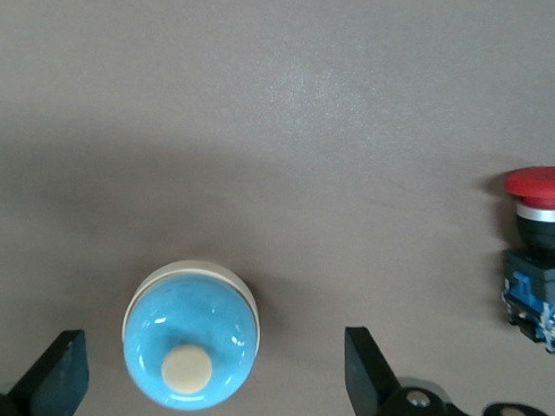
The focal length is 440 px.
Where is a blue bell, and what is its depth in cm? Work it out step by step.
Position in the image: (191, 350)
Endpoints: (191, 261), (191, 409)
Span in the image = 409 - 261 = 148 px
Physical span ≈ 6.2 cm
Depth = focal length × physical span / span in the image = 440 × 6.2 / 148 = 18.4 cm
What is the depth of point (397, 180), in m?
0.208
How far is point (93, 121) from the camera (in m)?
0.200
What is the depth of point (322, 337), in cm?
21.5
